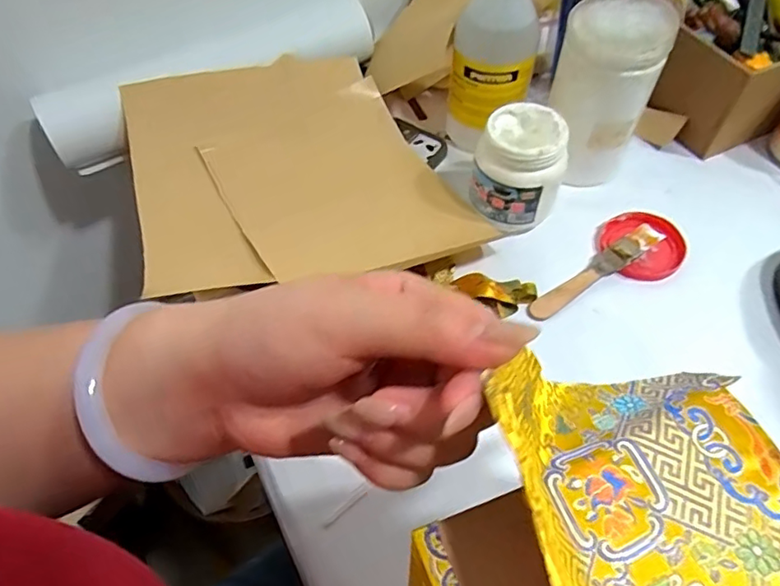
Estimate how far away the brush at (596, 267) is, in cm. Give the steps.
Edge pixels: (529, 316), (654, 230)
True size across the view ≈ 13.0 cm
Apparent size = √((654 - 529)² + (316 - 230)²) = 152 px
Focal length ≈ 560 px
Distance from the camera = focal length · true size / apparent size = 560 · 13.0 / 152 = 47.9 cm
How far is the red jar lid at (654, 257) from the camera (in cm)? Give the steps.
Edge pixels: (594, 245), (687, 245)
True size across the view ≈ 8.3 cm
Apparent size = 687 - 594 = 93 px
Distance from the camera = focal length · true size / apparent size = 560 · 8.3 / 93 = 50.0 cm
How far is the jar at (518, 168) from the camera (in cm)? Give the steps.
Edge pixels: (518, 102), (518, 233)
True size across the view ≈ 11.6 cm
Apparent size = 233 - 102 = 131 px
Distance from the camera = focal length · true size / apparent size = 560 · 11.6 / 131 = 49.6 cm
